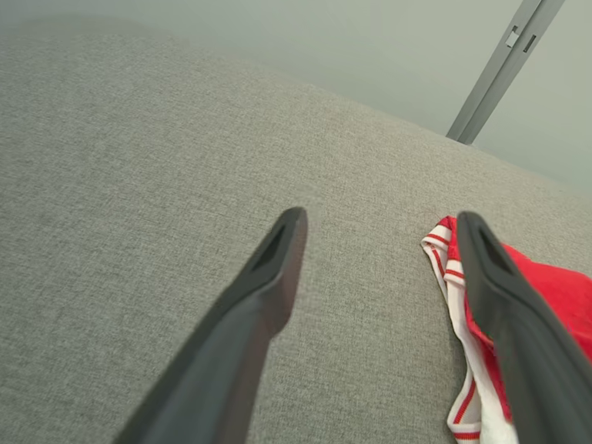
Which is nearest the camera out of the point at (363, 15) and the point at (122, 51)?
point at (122, 51)
Which is nearest the camera out of the point at (402, 81) and the point at (65, 218)?
point at (65, 218)
Which is nearest the camera out of the point at (435, 297) and the point at (10, 98)?
point at (435, 297)
Estimate depth: the point at (122, 237). I need it in m. A rough figure will do.
0.23
How far do you reckon the point at (435, 297) is from the point at (122, 237)? I need it in m. A rough figure will do.
0.20
How far is the point at (402, 81) from the point at (10, 98)? I need it in m. A rough figure will do.
0.59
how far away is the point at (122, 51) from the point at (363, 15)
I need it in m. A rough figure will do.
0.41
